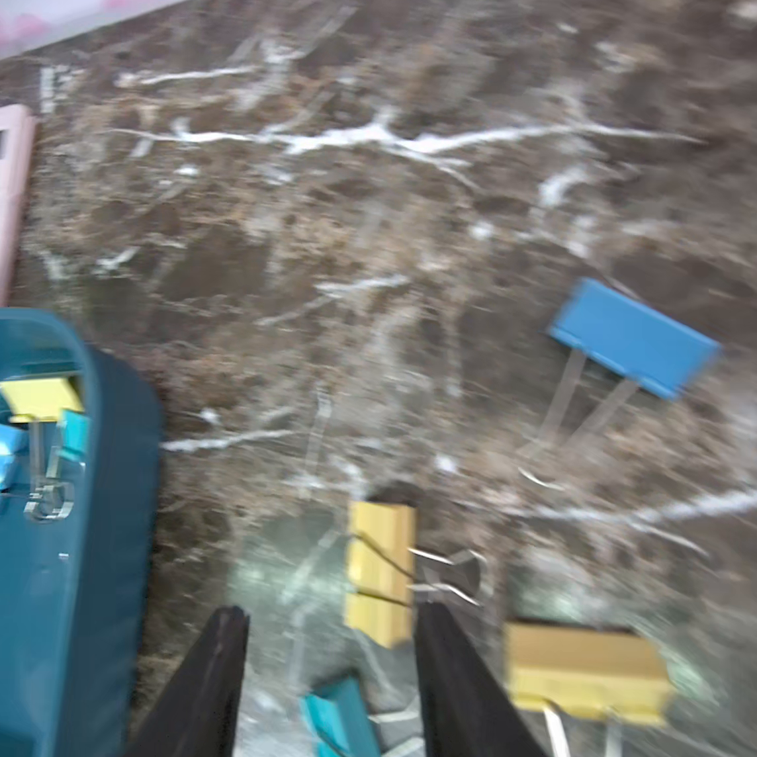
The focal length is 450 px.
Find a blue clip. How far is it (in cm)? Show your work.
Location: (351, 722)
Opposite edges: (316, 743), (371, 724)
Size in pixels = sqrt((371 - 316)^2 + (743 - 724)^2) = 58 px
Real size: about 2.4 cm
Depth = focal length * real size / size in pixels = 450 * 2.4 / 58 = 18.6 cm
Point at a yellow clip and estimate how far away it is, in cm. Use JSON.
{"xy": [599, 673], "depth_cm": 15.7}
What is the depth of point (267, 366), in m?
0.24
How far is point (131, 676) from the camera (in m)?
0.22
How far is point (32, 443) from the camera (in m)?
0.27
